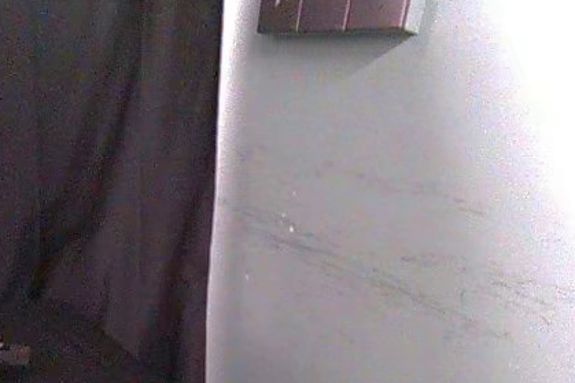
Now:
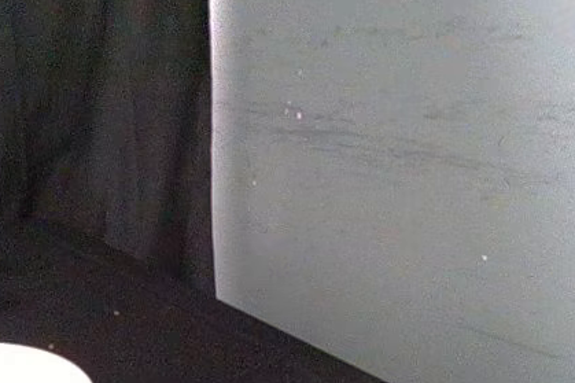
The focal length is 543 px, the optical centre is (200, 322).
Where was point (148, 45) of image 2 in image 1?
[160, 149]
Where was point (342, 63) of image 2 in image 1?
[332, 195]
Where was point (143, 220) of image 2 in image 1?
[143, 301]
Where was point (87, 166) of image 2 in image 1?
[95, 251]
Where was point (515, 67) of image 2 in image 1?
[477, 236]
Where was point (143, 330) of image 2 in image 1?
out of view
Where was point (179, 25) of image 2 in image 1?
[189, 135]
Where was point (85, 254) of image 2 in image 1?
[93, 352]
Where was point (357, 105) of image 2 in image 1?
[343, 233]
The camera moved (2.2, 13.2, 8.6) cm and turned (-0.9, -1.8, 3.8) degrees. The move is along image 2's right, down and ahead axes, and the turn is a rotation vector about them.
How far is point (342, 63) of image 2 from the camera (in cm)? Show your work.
Same point in image 1: (332, 195)
Lens distortion: small
With the camera's turn undone = (332, 195) rotated by (0.9, 1.8, -3.8) degrees = (342, 176)
Parallax in y = 176 - 63 = 113 px
Pixels from centre = 176 - 322 = -146 px
Depth = (focal length × move down - pixels from centre × move ahead) / parallax = (543 × 13.2 - (-146) × 8.6) / 113 = (7167.6 - (-1255.6)) / 113 = 8423.2 / 113 = 74.5 cm
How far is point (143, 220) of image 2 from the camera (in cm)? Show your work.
Same point in image 1: (143, 301)
Lens distortion: small
With the camera's turn undone = (143, 301) rotated by (0.9, 1.8, -3.8) degrees = (159, 296)
Parallax in y = 296 - 220 = 76 px
Pixels from centre = 296 - 322 = -26 px
Depth = (focal length × move down - pixels from centre × move ahead) / parallax = (543 × 13.2 - (-26) × 8.6) / 76 = (7167.6 - (-223.6)) / 76 = 7391.2 / 76 = 97.3 cm
